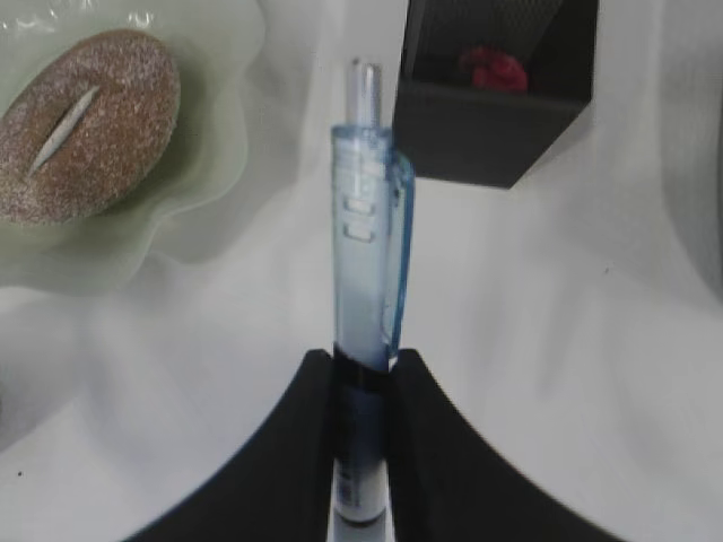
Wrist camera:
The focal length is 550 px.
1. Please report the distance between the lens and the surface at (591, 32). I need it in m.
Approximately 0.214 m.
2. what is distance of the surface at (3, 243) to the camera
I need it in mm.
Approximately 281 mm.
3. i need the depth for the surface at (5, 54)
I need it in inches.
Approximately 12.5 in.
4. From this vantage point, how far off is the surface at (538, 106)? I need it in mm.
Approximately 208 mm.
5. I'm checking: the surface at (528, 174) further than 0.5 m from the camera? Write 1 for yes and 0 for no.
0
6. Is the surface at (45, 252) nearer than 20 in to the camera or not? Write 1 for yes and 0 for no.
1
